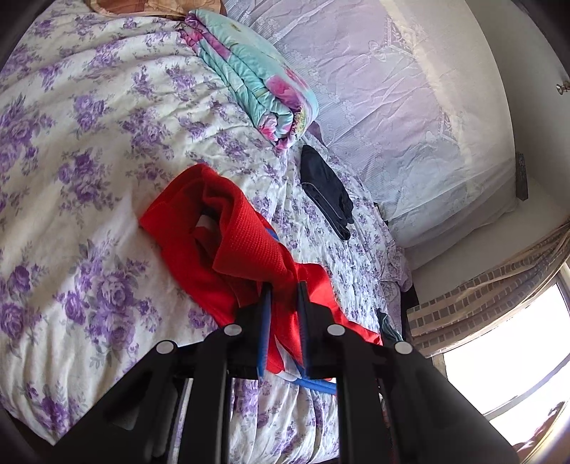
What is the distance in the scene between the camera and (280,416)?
0.179 metres

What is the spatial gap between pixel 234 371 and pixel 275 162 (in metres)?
0.412

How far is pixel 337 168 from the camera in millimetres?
821

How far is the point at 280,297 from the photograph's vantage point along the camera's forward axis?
0.385ft

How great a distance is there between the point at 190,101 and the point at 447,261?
4.657ft

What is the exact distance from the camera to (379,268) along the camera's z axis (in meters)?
0.972

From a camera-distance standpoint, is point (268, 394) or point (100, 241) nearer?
point (100, 241)

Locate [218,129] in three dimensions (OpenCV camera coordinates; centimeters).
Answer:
(-10.2, -16.6, 31.0)

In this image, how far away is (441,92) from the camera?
1.956 feet

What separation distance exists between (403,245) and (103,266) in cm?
122.3

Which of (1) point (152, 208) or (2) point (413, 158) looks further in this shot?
(2) point (413, 158)

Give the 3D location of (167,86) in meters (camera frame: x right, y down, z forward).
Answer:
(-0.165, -0.212, 0.228)

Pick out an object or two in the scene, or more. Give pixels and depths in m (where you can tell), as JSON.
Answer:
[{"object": "folded teal floral quilt", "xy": [257, 82], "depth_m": 0.395}, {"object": "floral bedspread", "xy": [89, 150]}, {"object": "dark folded garment", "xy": [324, 186]}, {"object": "lace-draped headboard", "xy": [409, 106]}, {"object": "window", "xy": [516, 374]}]

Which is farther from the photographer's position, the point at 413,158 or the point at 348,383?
the point at 413,158

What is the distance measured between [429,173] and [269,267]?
3.274ft

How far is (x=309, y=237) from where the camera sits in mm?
454

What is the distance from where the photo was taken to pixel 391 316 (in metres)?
0.921

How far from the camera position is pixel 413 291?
1046 millimetres
